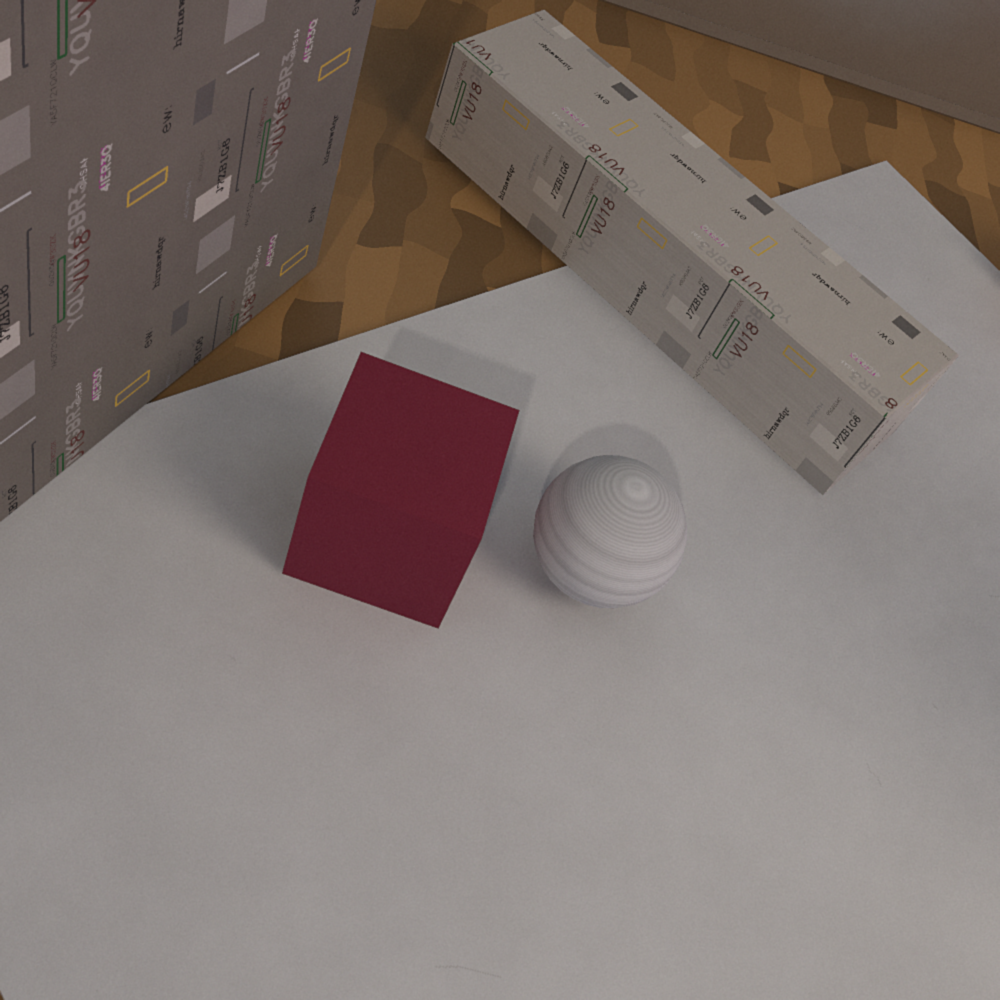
Prompt: In this image, which is closer: the box @ (x=685, y=246) or the cube @ (x=400, y=491)? Tell me briefly.
Response: It's the cube.

Prompt: Which is nearest the camera out of the spot at pixel (x=735, y=353) and the spot at pixel (x=598, y=479)? Tell me briefly.
Response: That would be the spot at pixel (x=598, y=479).

Prompt: How far is the box @ (x=685, y=246) to the cube @ (x=400, y=491)? Tell me briefly.
Response: It comes to 14.8 centimetres.

